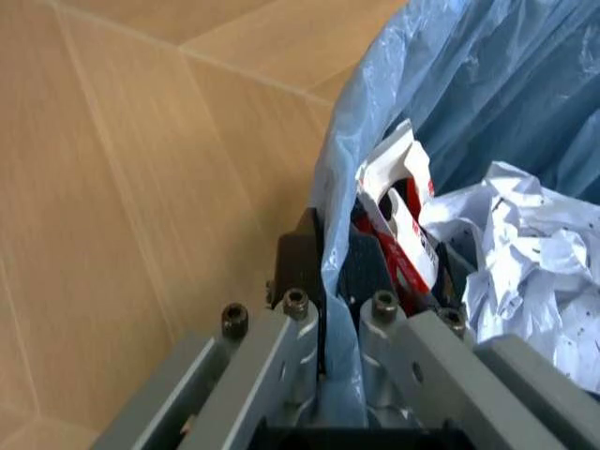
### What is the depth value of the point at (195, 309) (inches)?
15.4 in

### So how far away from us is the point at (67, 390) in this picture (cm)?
34.2 cm

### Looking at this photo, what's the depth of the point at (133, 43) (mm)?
479 mm

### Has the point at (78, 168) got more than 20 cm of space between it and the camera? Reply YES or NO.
YES

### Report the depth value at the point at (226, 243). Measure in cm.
41.6 cm

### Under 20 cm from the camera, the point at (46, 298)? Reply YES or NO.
NO

